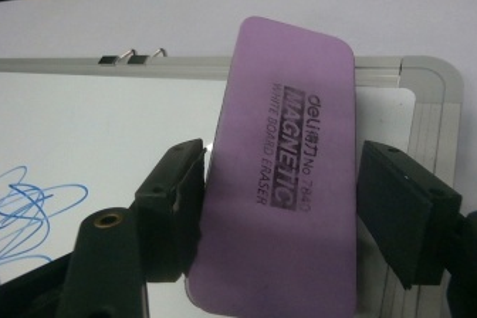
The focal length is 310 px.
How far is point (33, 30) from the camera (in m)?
0.363
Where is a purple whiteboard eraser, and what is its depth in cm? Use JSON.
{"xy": [273, 270], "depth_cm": 8.3}
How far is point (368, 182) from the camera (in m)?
0.092
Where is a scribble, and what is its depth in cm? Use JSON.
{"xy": [3, 216], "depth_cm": 20.8}
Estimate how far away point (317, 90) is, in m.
0.113
